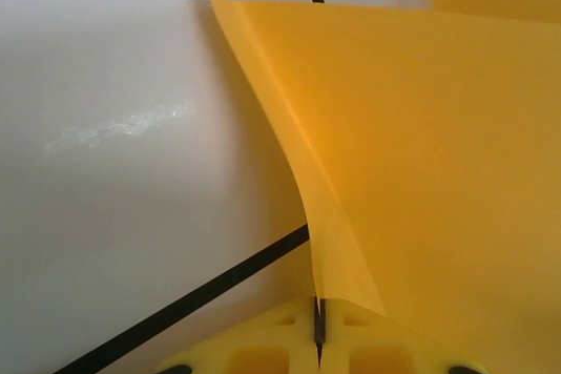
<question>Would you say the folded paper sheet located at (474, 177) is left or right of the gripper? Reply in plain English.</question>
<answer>Measured against the claw, the folded paper sheet located at (474, 177) lies right.</answer>
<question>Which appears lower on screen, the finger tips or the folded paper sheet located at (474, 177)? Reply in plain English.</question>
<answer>The finger tips are lower in the photo.</answer>
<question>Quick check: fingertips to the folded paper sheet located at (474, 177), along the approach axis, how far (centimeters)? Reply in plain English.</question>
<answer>The remaining forward travel before the fingers are even with the folded paper sheet located at (474, 177) is 1.2 cm.</answer>
